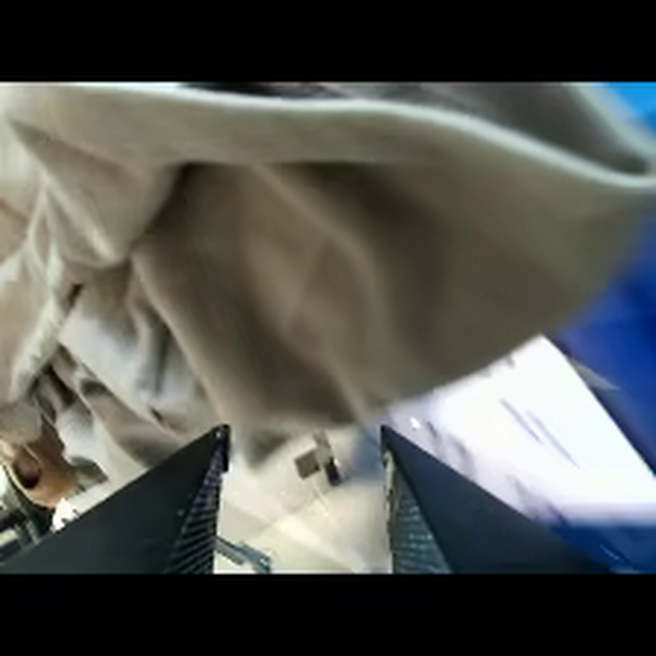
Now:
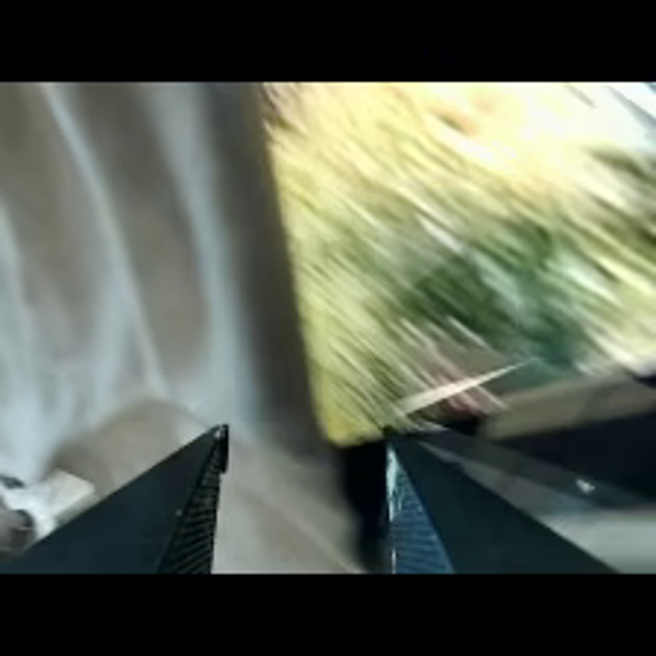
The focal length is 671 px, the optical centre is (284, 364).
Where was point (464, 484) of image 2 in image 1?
on the gripper
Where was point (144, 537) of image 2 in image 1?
on the gripper
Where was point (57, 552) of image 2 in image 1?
on the gripper
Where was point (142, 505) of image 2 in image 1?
on the gripper
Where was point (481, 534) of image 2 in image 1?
on the gripper
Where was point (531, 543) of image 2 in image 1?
on the gripper
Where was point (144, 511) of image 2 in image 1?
on the gripper
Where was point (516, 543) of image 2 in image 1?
on the gripper
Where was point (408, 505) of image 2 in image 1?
on the gripper
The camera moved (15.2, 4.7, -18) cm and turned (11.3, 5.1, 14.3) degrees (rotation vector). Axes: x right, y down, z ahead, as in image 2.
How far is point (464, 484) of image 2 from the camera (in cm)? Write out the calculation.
Same point in image 1: it moves with the camera, so can't triangulate
Estimated depth ≈ 13.3 cm
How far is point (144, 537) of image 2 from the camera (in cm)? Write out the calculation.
Same point in image 1: it moves with the camera, so can't triangulate
Estimated depth ≈ 10.7 cm
